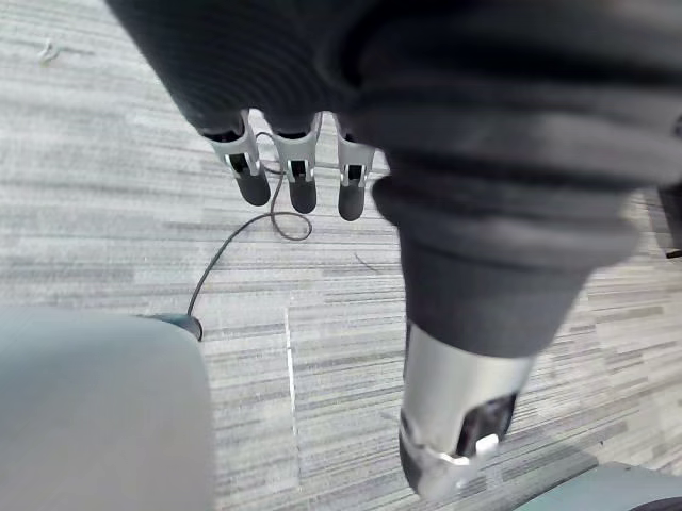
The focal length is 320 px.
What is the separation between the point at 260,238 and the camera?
58.3 centimetres

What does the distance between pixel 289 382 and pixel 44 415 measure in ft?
1.374

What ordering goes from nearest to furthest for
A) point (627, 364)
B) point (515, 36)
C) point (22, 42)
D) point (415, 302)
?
point (515, 36) < point (415, 302) < point (22, 42) < point (627, 364)

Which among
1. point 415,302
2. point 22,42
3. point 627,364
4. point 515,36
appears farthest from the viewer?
point 627,364

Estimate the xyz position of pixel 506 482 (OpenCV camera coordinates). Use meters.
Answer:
(0.329, 0.454, 0.679)

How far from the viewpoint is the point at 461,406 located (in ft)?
0.218

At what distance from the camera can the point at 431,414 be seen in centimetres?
7.2

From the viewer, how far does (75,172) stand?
0.494 metres

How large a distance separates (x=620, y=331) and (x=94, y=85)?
131.9cm

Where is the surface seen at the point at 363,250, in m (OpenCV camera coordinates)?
(0.030, -0.032, 0.664)

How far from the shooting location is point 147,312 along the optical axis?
1.613 ft

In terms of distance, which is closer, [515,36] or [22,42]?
[515,36]

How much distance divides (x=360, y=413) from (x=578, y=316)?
65.1 cm

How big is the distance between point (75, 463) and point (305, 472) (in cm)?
44.1

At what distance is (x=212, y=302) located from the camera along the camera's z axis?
53.0cm

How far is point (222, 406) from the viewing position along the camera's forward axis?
503mm

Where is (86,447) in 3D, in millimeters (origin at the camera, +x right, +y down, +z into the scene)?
(-140, 97, 172)

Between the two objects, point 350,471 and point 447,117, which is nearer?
point 447,117

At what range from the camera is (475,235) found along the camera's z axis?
0.177 ft

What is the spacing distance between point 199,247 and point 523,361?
55.8 centimetres

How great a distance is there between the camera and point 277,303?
57.2 centimetres

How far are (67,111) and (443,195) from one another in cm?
68.1
